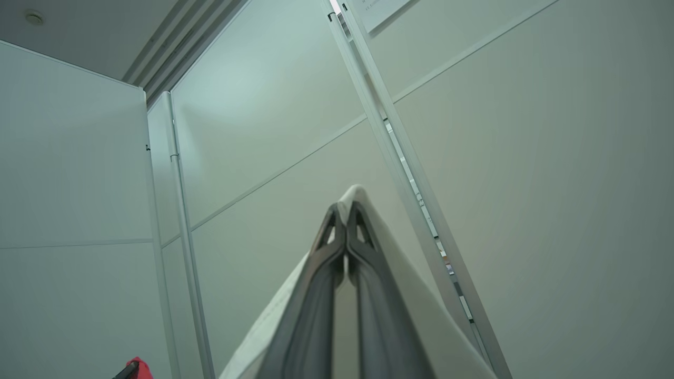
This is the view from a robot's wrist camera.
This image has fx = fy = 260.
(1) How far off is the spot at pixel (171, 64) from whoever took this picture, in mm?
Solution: Measured from the camera, the spot at pixel (171, 64) is 1116 mm away.
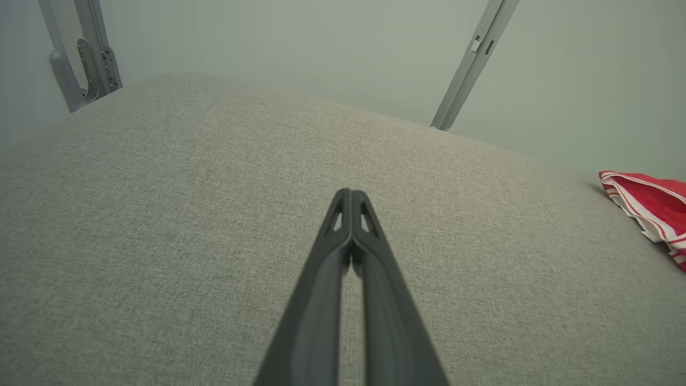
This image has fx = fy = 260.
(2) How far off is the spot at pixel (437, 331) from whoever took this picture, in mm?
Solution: Measured from the camera, the spot at pixel (437, 331) is 170 mm away.
